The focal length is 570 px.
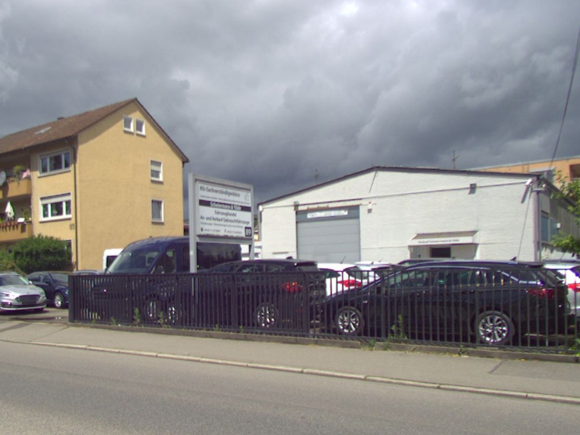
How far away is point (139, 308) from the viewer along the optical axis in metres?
13.4

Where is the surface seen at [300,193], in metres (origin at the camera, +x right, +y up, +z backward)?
(0.51, 1.35, -35.12)

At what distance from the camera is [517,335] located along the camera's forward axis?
1040 cm

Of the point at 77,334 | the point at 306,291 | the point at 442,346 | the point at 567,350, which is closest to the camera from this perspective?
the point at 567,350

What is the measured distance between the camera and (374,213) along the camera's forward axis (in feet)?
108

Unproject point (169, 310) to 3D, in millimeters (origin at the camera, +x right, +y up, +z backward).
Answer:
(-2810, -2087, -13056)

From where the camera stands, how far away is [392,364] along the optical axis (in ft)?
30.3

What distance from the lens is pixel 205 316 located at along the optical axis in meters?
12.5

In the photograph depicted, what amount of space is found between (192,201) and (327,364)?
229 inches

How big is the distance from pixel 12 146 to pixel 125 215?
1012 cm

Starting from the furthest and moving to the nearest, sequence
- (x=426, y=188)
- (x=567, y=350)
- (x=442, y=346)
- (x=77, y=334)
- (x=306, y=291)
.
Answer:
1. (x=426, y=188)
2. (x=77, y=334)
3. (x=306, y=291)
4. (x=442, y=346)
5. (x=567, y=350)

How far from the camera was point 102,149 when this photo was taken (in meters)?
34.0

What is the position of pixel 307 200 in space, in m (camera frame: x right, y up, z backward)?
(0.93, 0.93, -34.85)

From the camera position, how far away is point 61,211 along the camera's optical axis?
35.8 meters

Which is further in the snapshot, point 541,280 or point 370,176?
point 370,176

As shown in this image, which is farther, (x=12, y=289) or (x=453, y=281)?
(x=12, y=289)

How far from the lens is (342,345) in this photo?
1087 centimetres

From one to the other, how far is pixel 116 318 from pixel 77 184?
800 inches

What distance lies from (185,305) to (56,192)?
2369 cm

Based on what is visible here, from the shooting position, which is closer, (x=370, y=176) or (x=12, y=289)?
(x=12, y=289)

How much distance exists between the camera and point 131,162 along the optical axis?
3618 centimetres

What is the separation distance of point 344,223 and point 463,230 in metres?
6.33

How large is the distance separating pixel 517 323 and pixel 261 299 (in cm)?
458
